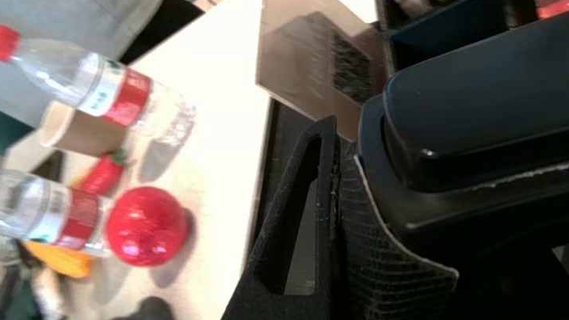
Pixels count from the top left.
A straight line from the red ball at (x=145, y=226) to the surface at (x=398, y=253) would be 18 inches long.
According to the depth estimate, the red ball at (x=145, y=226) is 20 inches from the camera.
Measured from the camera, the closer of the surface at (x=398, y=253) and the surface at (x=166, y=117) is the surface at (x=398, y=253).
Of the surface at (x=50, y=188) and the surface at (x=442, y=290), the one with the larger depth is the surface at (x=50, y=188).
